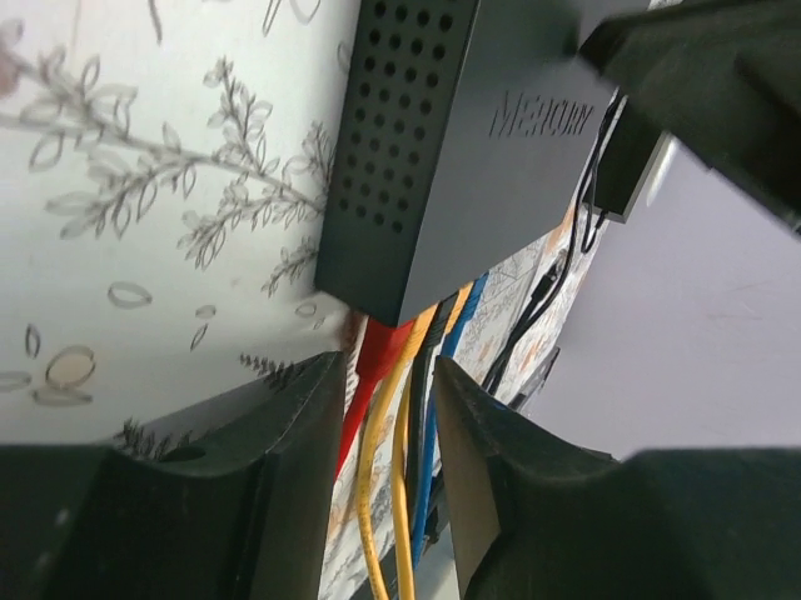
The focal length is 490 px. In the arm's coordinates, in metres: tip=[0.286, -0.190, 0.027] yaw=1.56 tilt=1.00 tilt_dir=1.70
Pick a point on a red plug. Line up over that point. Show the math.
Red plug: at (382, 346)
Going straight down, the gripper lands at: (371, 356)
Gap right in the picture ≈ 0.004 m
Gap up in the picture ≈ 0.002 m
Picture right, in the arm's axes = (cos(yaw), sin(yaw)) = (cos(1.56), sin(1.56)) = (0.011, 1.000)
Picture up, in the arm's axes = (-sin(yaw), cos(yaw)) = (-1.000, 0.011)
Move = gap right * picture right + gap up * picture up = 0.004 * (0.011, 1.000) + 0.002 * (-1.000, 0.011) = (-0.002, 0.004) m
Goal = tip + move = (0.286, -0.190) + (-0.002, 0.004) = (0.284, -0.186) m
Distance to move = sqrt((-0.002)^2 + 0.004^2) = 0.004 m
Lined up before the move (within 0.02 m)? 0.004 < 0.02, so yes
